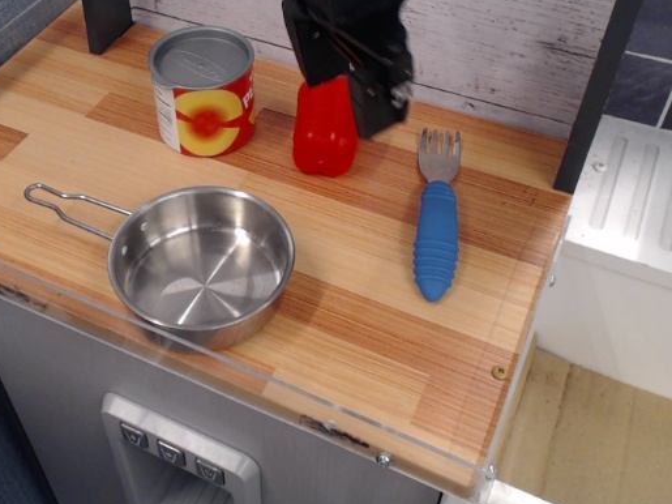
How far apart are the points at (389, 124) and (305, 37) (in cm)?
6.3
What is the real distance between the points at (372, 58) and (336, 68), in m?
0.08
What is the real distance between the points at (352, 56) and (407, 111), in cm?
4.0
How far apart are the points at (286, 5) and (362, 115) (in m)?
0.07
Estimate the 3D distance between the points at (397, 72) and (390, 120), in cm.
5.2
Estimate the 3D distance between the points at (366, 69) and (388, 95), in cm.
1.6
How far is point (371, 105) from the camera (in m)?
0.37
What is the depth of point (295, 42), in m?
0.42
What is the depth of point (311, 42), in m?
0.42
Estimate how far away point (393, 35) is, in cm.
35.1
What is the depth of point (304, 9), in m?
0.40
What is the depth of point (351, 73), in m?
0.37
